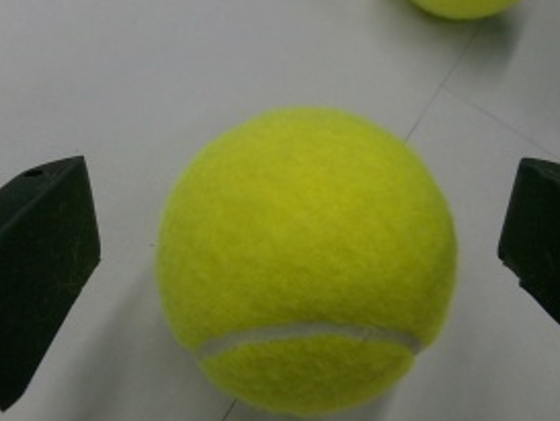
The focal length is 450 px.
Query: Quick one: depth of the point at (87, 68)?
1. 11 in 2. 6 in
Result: 2
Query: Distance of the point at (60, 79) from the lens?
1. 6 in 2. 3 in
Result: 1
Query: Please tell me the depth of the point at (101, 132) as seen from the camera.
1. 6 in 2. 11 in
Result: 1
